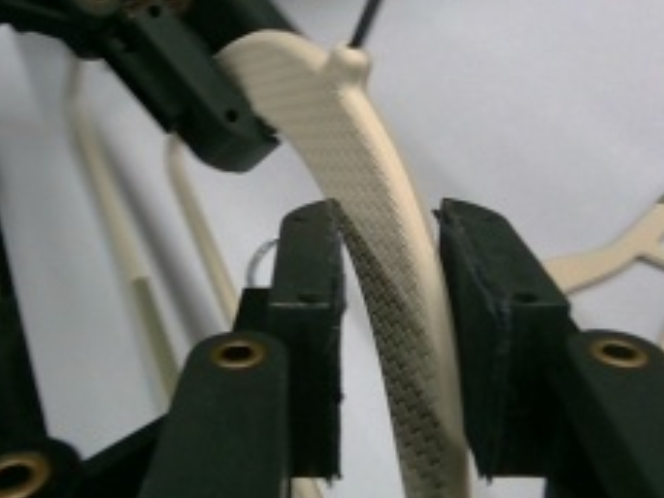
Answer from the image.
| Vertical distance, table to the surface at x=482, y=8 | 0.0 cm |
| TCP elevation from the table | 11.2 cm |
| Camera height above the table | 20.0 cm |
